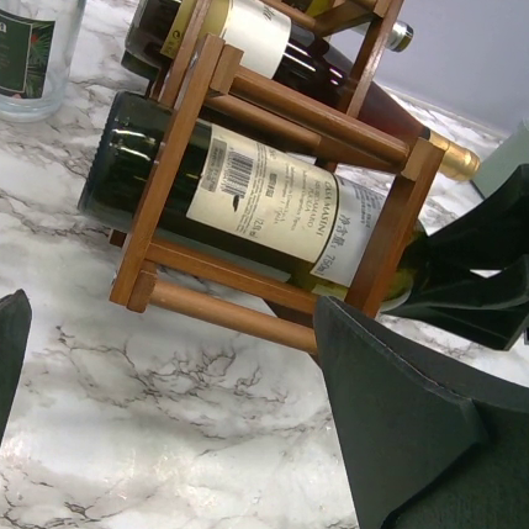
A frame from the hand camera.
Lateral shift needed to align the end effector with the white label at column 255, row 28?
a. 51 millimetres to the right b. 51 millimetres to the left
a
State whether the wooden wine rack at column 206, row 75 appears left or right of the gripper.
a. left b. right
b
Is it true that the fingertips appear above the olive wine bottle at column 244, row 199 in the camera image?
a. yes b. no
b
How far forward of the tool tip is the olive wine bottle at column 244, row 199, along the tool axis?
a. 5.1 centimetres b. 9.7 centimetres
b
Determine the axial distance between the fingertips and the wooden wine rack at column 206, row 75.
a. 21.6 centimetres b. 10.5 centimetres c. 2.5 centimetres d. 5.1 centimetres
b
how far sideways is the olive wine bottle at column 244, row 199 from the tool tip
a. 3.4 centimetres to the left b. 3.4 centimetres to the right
b
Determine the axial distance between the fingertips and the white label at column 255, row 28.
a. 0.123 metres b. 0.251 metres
b
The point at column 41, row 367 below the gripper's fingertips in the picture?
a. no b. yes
b
